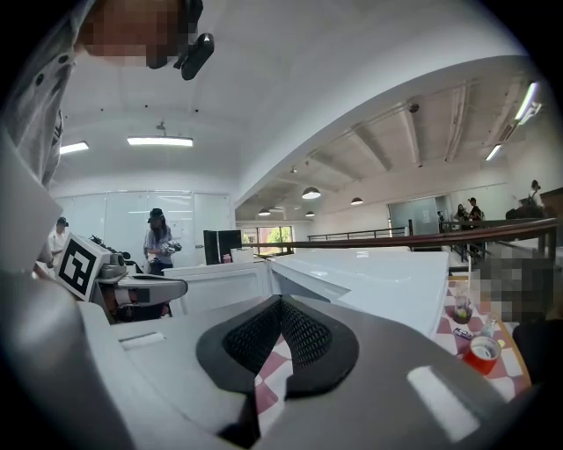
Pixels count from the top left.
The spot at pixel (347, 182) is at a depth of 520.5 cm.
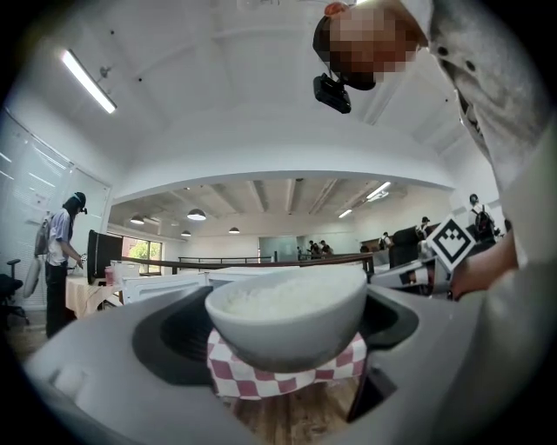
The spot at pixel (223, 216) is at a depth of 599.6 cm.
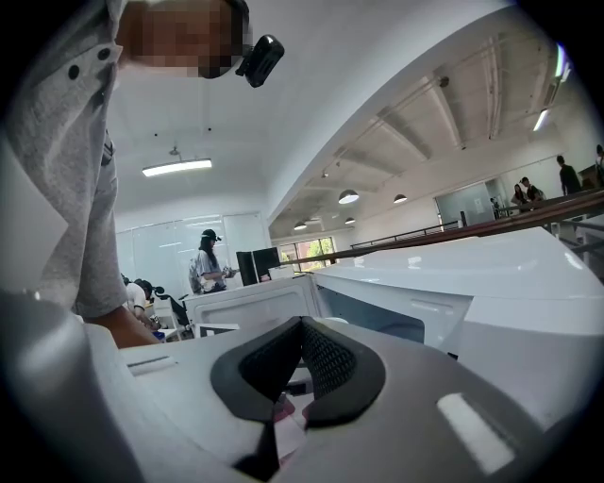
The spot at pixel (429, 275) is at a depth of 11.6 cm.
